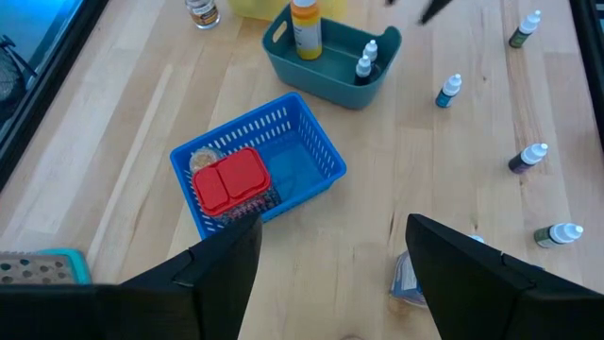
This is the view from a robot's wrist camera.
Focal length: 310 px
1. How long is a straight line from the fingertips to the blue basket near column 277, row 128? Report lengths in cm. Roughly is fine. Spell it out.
twenty-seven centimetres
